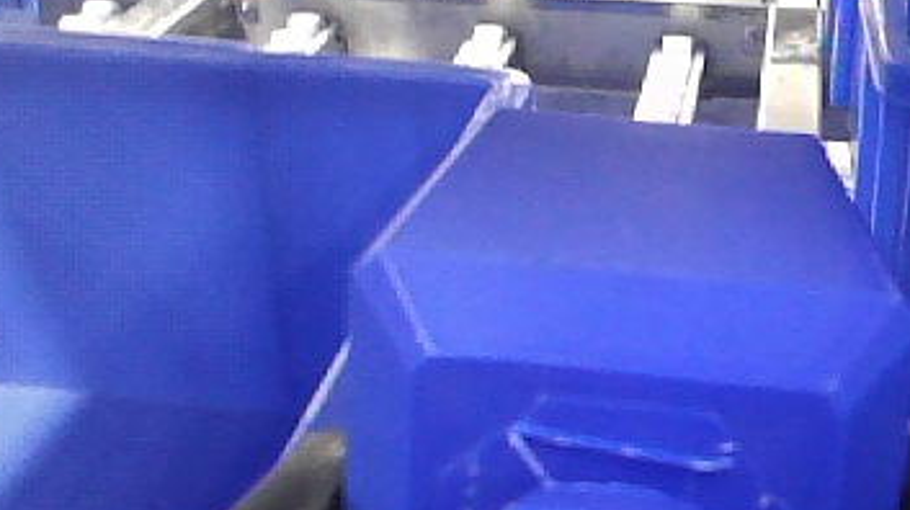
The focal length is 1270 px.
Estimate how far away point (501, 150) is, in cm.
13.7
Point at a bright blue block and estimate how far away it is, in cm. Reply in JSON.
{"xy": [627, 315], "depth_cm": 9.6}
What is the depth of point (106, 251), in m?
0.532
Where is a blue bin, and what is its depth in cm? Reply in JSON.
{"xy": [81, 276], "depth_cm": 53.9}
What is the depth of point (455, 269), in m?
0.100
